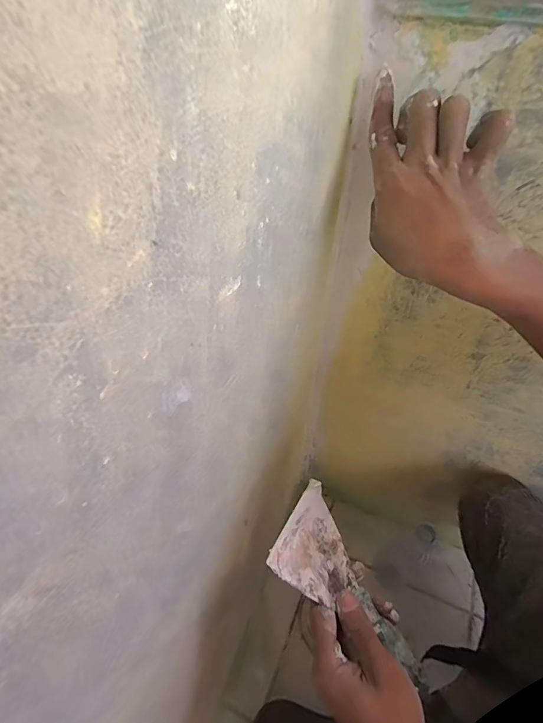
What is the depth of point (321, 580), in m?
0.32
